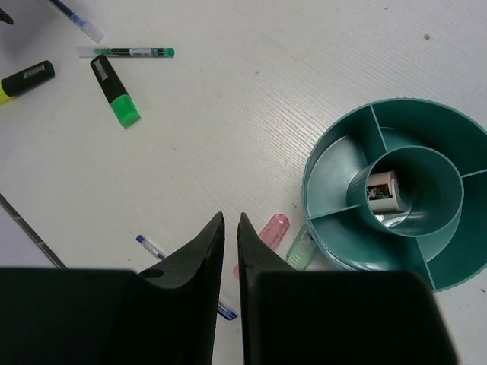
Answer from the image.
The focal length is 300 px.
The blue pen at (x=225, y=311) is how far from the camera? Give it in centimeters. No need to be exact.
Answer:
33 cm
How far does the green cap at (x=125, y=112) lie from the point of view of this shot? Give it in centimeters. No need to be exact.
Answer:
37 cm
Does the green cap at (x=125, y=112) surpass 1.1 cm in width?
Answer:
yes
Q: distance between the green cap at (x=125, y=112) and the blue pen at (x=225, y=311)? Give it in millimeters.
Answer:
266 mm
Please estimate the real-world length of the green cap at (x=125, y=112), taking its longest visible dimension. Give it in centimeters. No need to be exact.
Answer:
4 cm
